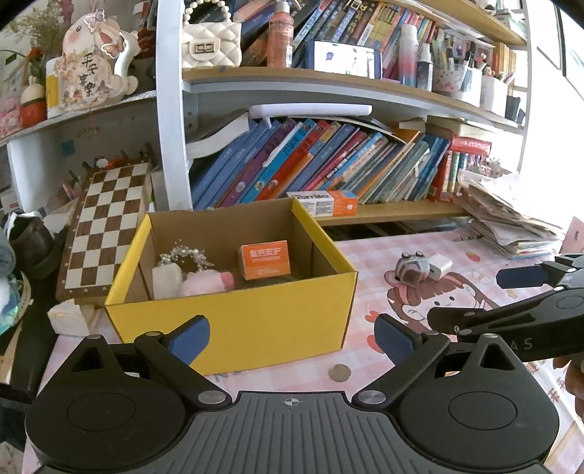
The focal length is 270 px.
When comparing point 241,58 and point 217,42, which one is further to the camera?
point 241,58

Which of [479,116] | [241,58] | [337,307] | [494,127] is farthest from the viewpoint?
[494,127]

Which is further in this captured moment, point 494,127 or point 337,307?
point 494,127

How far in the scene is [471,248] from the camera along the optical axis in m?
0.550

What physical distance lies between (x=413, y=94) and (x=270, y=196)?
0.378m

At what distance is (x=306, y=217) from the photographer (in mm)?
374

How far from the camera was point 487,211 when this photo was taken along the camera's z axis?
0.541m

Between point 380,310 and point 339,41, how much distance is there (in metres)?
0.520

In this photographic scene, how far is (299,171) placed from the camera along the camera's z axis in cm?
54.3

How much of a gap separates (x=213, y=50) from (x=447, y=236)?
637mm

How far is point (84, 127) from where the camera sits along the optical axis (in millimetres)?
530

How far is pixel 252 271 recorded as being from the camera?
0.305 meters

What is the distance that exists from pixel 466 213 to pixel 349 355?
578 mm

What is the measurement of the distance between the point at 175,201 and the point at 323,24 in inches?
17.93

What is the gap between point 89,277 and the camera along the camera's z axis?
1.068 ft

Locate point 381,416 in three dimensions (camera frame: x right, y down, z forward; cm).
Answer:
(2.0, 3.8, 5.2)

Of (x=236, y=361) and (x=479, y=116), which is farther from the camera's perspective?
(x=479, y=116)

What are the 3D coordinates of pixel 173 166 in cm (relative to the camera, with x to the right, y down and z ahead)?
(-19.5, -13.9, 40.1)

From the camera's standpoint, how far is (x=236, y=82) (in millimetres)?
464

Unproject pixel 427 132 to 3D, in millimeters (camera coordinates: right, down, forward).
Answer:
(411, -365, 702)

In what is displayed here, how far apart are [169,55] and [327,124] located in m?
0.341

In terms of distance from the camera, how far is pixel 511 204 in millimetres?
479

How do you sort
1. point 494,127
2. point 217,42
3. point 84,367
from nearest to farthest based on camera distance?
point 84,367 < point 217,42 < point 494,127
